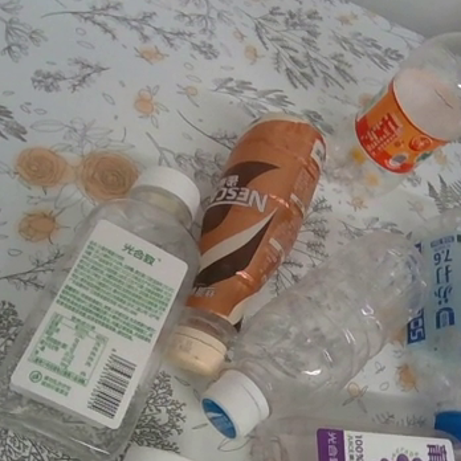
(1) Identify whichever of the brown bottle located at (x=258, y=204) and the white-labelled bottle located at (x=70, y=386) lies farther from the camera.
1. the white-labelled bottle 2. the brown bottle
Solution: 2
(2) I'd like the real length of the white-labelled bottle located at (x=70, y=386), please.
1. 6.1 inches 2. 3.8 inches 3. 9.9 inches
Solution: 1
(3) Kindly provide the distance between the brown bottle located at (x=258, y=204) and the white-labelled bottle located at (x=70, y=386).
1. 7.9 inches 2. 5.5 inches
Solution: 2
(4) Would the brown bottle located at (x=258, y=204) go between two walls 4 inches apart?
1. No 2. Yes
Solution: 2
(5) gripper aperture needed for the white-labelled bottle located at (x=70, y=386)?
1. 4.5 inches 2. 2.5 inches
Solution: 2
